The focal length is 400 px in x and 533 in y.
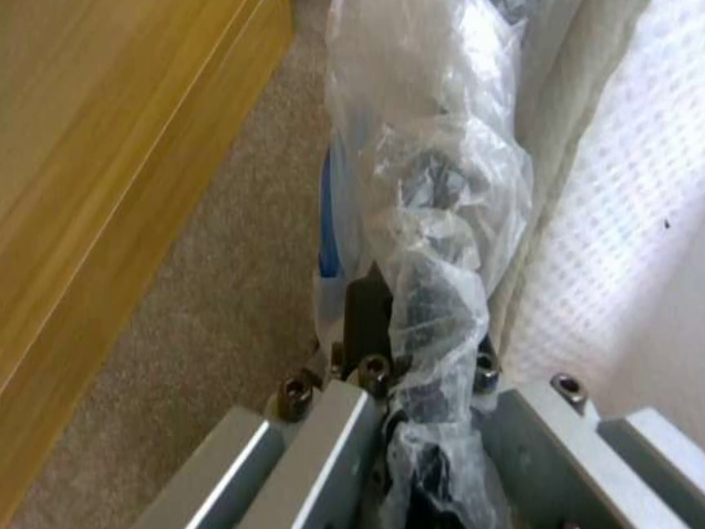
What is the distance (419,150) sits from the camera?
0.344ft

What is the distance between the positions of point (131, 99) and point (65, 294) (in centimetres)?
12.0

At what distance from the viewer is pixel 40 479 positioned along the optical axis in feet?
1.11

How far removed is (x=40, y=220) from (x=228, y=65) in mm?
169

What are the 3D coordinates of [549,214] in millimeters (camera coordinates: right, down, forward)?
(57, -11, 114)

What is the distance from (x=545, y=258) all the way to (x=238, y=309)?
0.998ft

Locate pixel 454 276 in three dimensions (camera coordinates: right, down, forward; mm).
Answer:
(25, 2, 99)

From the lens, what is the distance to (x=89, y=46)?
319mm

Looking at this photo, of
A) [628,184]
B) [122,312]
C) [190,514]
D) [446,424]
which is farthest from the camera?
[122,312]

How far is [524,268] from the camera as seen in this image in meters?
0.12

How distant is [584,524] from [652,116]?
0.288 ft

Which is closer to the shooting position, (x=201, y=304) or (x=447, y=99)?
(x=447, y=99)

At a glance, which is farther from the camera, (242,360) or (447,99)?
(242,360)

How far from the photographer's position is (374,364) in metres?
0.10

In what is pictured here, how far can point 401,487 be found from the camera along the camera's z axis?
88mm

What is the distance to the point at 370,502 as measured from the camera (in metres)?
0.09

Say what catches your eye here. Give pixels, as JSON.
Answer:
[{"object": "crinkled clear bag", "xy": [430, 224]}]

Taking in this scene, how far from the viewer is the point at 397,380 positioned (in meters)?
0.10
